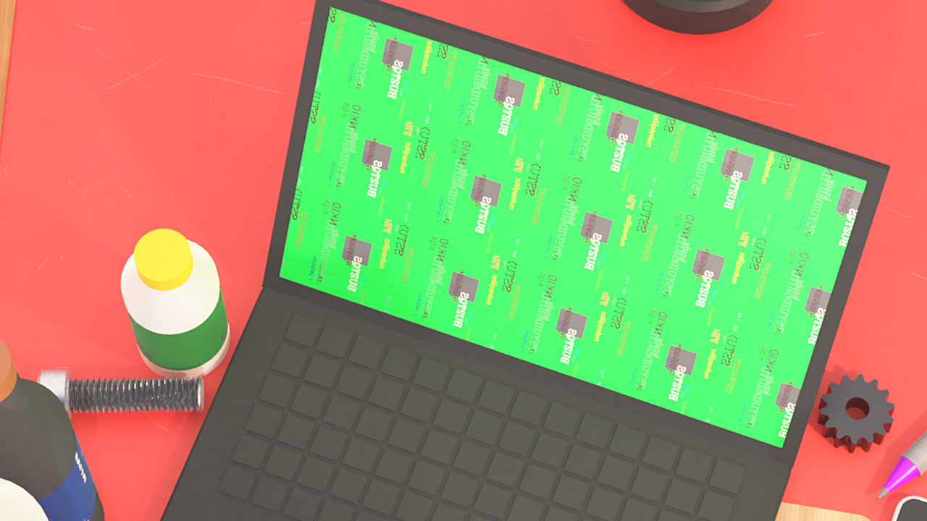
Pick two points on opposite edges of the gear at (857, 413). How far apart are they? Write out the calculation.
Real size ≈ 4.1 cm
Opposite edges: (820, 401), (891, 425)
Size in pixels = sqrt((891 - 820)^2 + (425 - 401)^2) = 75 px
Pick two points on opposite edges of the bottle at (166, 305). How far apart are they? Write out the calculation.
Real size ≈ 5.1 cm
Opposite edges: (128, 316), (221, 292)
Size in pixels = sqrt((221 - 128)^2 + (316 - 292)^2) = 96 px
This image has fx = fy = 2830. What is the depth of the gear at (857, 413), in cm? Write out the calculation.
Depth = focal length * real size / size in pixels = 2830 * 4.1 / 75 = 154.7 cm
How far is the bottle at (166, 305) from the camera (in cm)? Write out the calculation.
Depth = focal length * real size / size in pixels = 2830 * 5.1 / 96 = 150.3 cm
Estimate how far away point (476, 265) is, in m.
1.530
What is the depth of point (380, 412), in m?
1.546
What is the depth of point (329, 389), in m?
1.553
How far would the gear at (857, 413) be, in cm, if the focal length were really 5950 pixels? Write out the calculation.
Depth = focal length * real size / size in pixels = 5950 * 4.1 / 75 = 325.3 cm
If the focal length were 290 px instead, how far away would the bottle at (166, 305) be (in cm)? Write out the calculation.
Depth = focal length * real size / size in pixels = 290 * 5.1 / 96 = 15.4 cm
